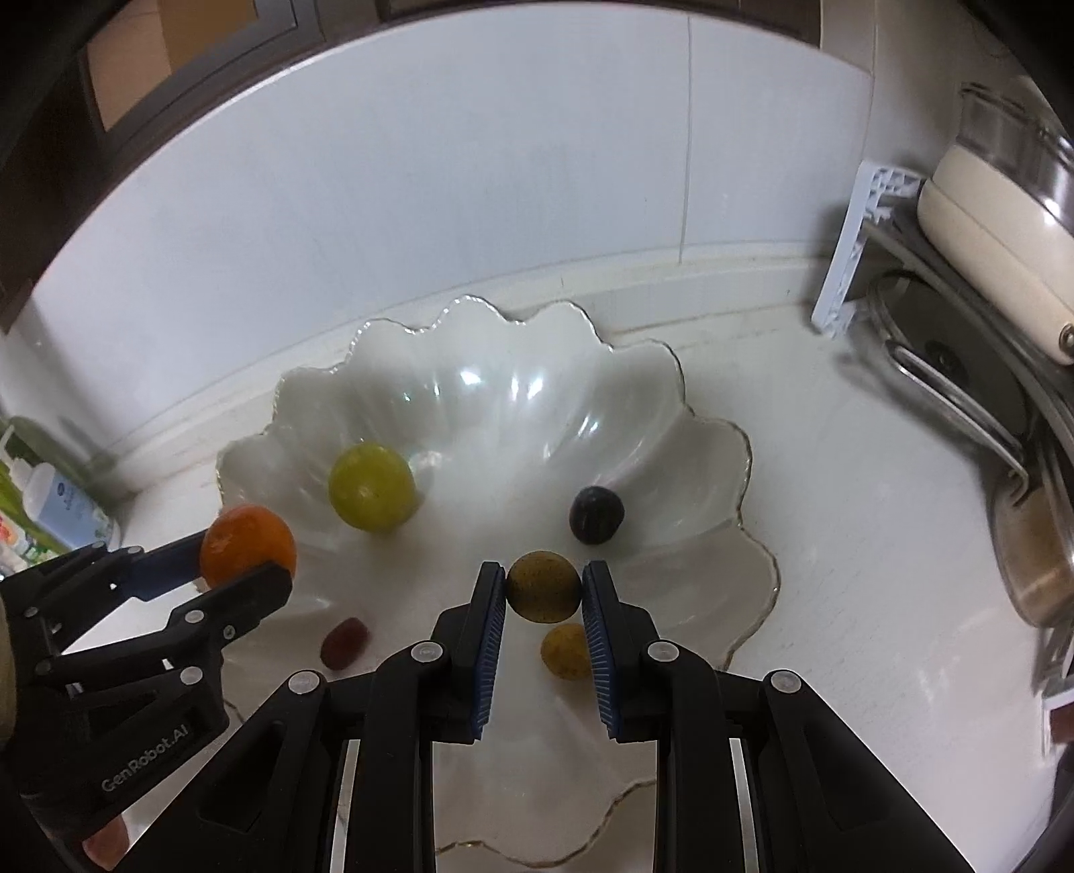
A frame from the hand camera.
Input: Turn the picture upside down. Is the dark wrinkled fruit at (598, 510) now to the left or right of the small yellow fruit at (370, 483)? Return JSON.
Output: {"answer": "left"}
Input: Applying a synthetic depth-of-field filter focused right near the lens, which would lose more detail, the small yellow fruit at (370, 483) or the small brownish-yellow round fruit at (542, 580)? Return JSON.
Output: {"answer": "the small yellow fruit"}
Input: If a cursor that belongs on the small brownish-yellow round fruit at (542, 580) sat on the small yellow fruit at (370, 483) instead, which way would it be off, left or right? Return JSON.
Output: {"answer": "left"}
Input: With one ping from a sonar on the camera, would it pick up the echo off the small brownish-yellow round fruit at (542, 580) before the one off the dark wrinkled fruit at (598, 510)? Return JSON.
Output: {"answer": "yes"}
